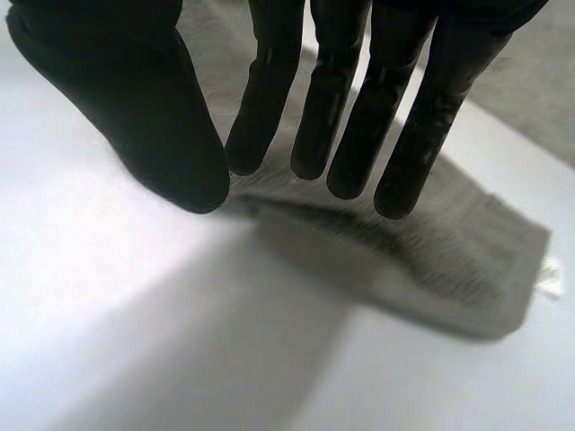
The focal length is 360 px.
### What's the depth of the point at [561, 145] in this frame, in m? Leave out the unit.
0.561

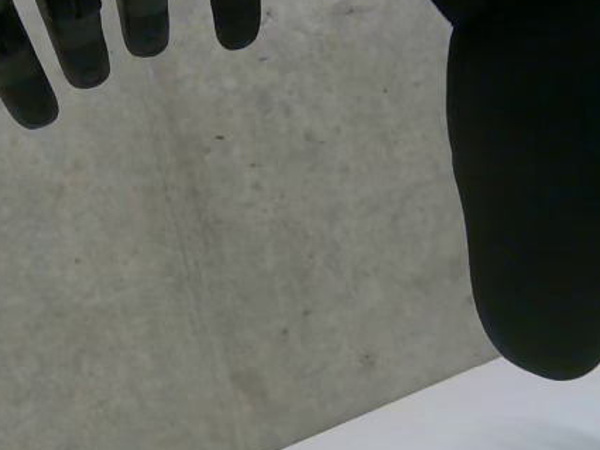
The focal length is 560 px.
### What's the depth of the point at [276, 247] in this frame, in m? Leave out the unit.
0.749

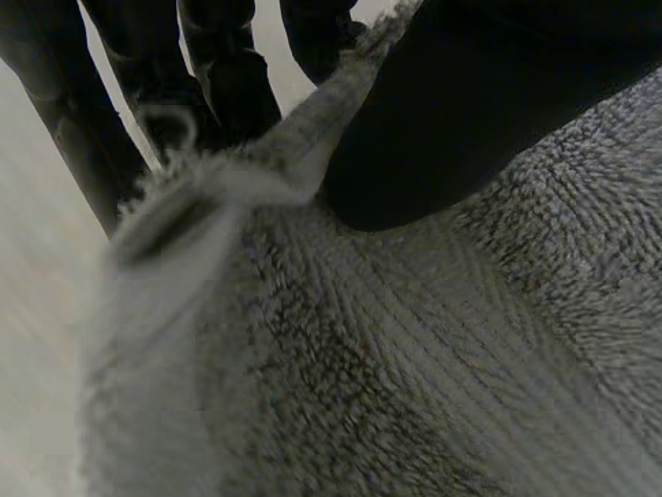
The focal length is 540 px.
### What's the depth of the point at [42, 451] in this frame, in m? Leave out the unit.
0.526

